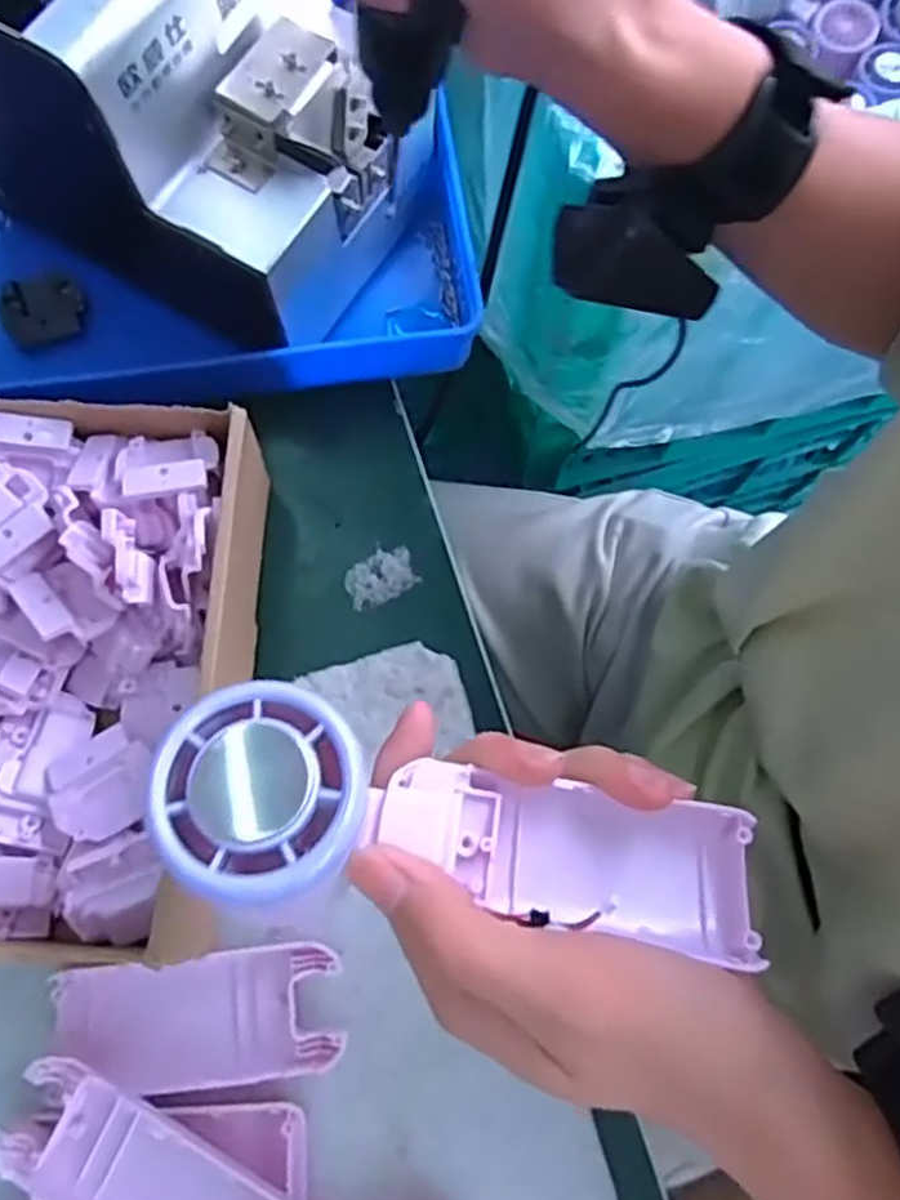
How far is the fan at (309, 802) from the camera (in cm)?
22.8
